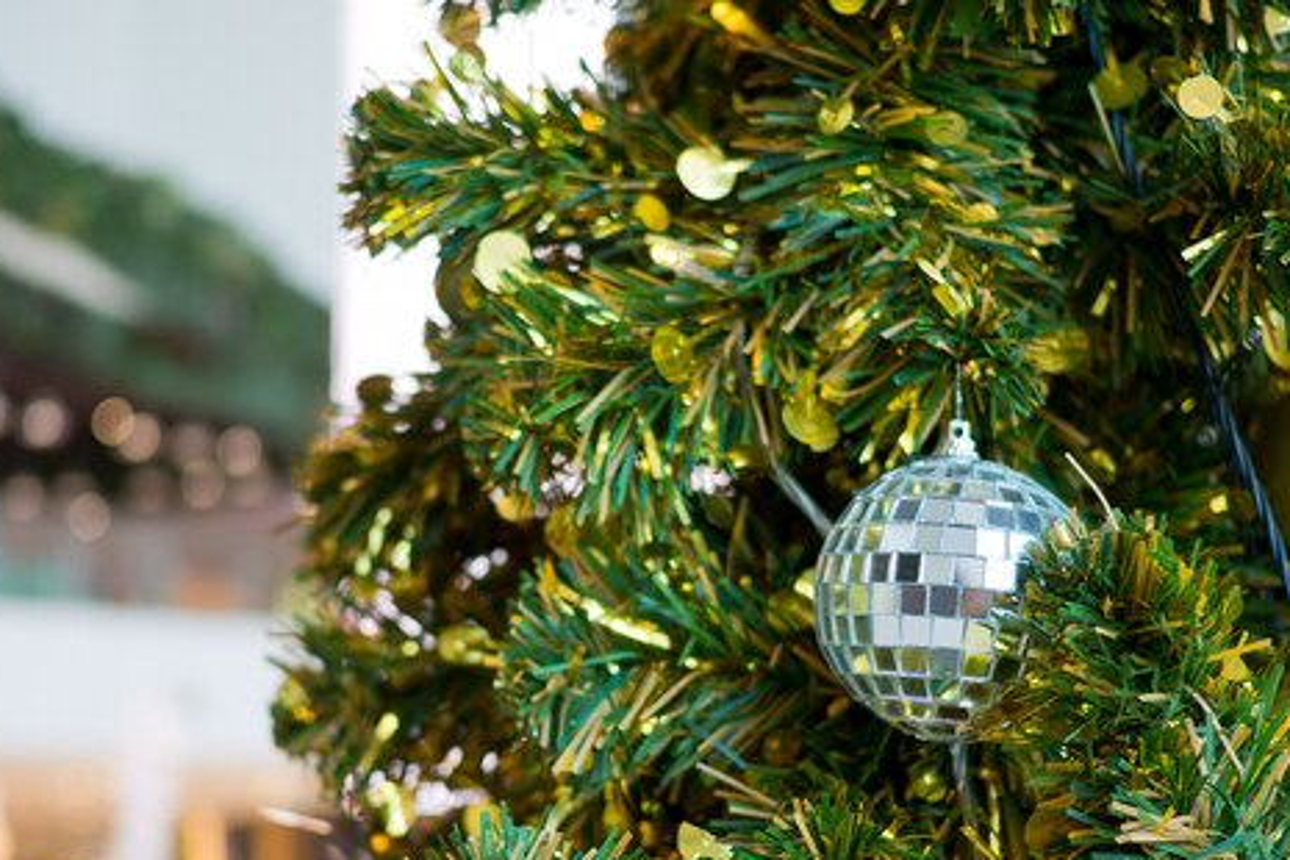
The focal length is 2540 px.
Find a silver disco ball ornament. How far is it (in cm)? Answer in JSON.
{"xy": [930, 586], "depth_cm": 46.3}
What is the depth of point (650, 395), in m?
0.508
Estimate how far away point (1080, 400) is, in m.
0.543
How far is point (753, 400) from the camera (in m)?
0.512
